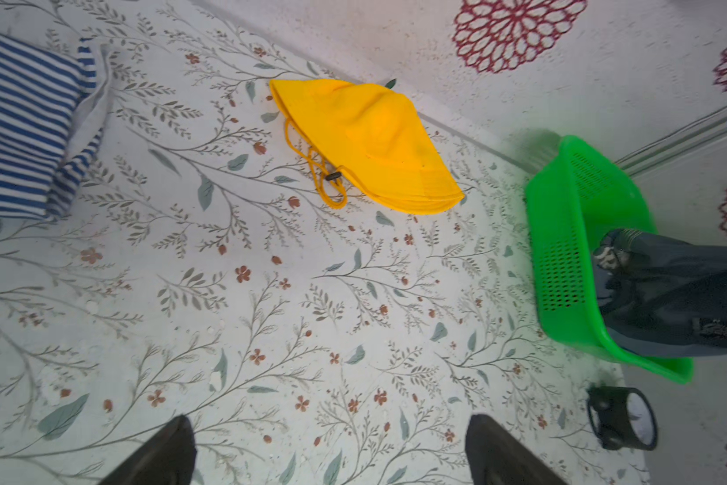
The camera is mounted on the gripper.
Query: If this photo were flipped left-to-right, on which side would the blue cloth at (22, 100) appear, left or right?
Result: right
Query: Of the two sideways gaps around the blue cloth at (22, 100), is the gap to the left border the smaller one?
Result: yes
